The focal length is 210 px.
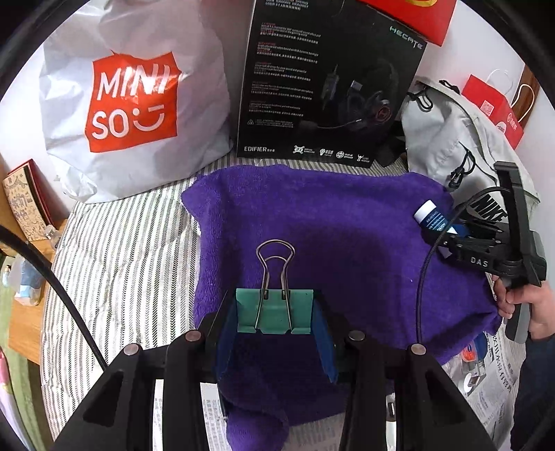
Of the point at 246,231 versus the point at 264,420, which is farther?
the point at 246,231

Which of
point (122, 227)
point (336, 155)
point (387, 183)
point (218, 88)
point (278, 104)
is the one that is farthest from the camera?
point (336, 155)

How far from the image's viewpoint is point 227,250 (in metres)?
0.160

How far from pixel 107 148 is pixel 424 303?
0.341m

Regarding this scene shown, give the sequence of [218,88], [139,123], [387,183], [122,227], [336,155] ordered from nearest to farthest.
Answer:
1. [139,123]
2. [218,88]
3. [122,227]
4. [387,183]
5. [336,155]

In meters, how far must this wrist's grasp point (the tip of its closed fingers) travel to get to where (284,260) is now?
0.053

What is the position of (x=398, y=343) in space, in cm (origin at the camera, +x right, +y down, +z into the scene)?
(11.2, 9.3, 15.3)

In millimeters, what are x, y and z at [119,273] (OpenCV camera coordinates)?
(-141, 30, 156)

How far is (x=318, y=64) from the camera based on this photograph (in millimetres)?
164

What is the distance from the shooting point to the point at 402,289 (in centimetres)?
18.5

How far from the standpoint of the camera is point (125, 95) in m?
0.101

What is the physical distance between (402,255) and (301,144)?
7.30 inches

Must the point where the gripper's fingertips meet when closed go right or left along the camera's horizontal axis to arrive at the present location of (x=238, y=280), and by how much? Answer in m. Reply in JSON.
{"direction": "left", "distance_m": 0.027}

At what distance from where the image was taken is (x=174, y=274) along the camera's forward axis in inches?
6.58

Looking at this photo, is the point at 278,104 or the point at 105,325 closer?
the point at 105,325

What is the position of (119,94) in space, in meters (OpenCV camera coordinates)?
(-0.116, -0.110, 0.098)

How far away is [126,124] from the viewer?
0.383 feet

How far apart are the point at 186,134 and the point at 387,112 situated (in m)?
0.250

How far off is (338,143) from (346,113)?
0.047 m

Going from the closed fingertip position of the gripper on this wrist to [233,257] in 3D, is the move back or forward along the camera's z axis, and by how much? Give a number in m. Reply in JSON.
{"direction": "forward", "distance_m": 0.035}

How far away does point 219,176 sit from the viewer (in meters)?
0.186

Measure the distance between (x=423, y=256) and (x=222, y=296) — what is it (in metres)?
0.231

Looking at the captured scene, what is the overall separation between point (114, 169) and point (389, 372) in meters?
0.248

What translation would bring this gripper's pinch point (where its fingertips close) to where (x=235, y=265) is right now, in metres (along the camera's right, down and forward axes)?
(-0.030, -0.015, 0.033)

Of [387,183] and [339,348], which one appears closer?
[339,348]

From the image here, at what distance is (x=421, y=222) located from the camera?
0.764 ft

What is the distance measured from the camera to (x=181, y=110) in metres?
0.133
